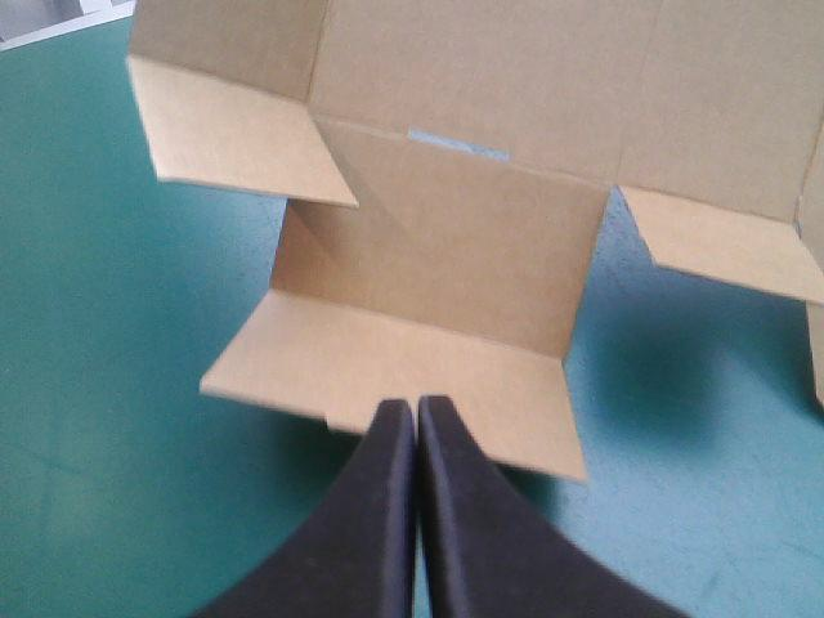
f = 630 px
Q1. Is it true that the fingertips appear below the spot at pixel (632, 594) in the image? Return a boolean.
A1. false

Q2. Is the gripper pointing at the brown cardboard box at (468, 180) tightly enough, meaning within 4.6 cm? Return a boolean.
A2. true

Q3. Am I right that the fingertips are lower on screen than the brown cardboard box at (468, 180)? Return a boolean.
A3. true

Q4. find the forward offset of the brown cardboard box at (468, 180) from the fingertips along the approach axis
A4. 22.9 cm

